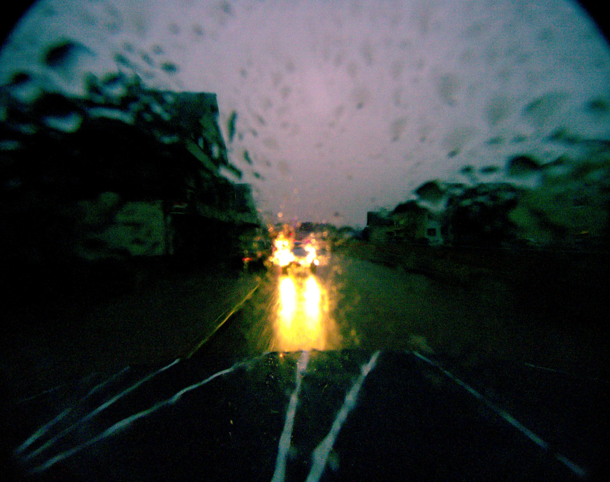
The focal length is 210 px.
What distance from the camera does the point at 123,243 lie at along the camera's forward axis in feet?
32.4

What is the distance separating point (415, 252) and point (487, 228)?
99.0ft

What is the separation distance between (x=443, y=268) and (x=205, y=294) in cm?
893

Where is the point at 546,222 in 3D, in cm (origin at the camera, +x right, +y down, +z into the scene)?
(2325, -207, 2072)

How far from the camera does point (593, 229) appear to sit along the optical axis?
17480 mm

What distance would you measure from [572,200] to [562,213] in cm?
120

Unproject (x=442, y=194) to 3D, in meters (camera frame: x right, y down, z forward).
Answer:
(22.67, -8.20, 35.67)

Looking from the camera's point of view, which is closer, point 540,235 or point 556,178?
point 556,178

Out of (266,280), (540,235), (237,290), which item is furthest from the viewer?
(540,235)

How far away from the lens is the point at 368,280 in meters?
8.36

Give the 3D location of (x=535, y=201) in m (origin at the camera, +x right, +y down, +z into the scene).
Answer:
(23.16, -4.24, 21.67)

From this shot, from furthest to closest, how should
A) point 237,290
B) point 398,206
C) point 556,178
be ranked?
1. point 398,206
2. point 556,178
3. point 237,290

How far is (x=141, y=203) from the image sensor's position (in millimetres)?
9913

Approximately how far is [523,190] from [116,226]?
3456 cm

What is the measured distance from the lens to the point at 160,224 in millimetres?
10033

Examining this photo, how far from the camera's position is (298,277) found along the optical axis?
1072cm

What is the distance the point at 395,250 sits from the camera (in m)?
13.4

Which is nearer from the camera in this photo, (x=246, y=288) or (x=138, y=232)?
(x=246, y=288)

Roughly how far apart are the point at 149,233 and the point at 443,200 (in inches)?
1560

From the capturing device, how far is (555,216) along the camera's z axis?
65.7 ft

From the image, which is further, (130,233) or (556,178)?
(556,178)

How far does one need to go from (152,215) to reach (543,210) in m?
32.4

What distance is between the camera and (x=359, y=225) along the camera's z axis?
1961 inches
